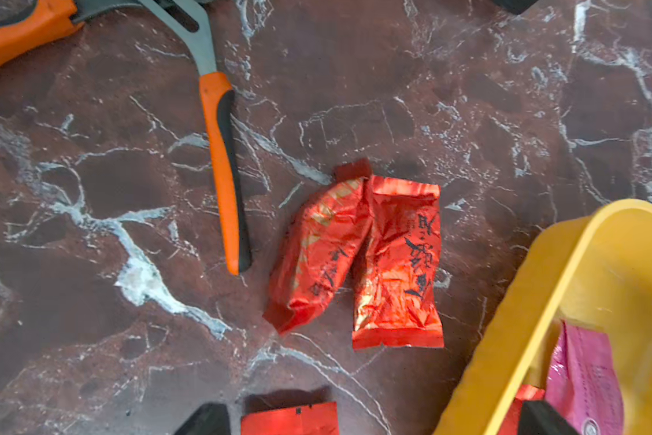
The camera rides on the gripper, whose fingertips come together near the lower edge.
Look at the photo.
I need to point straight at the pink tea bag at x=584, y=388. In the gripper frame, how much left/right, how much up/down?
Right 5.4in / down 5.0in.
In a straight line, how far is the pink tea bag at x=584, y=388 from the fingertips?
8.5in.
